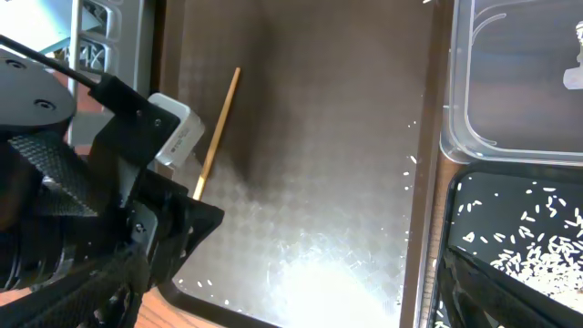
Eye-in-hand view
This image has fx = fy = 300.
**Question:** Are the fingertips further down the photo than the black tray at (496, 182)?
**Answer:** yes

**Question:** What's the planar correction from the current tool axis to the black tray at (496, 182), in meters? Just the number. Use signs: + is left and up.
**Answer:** [-0.160, -0.037]

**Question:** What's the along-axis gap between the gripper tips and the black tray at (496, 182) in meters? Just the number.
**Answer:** 0.130

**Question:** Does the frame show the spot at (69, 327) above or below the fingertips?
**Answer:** below

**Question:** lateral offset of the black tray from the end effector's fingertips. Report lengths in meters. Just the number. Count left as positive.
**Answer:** -0.160

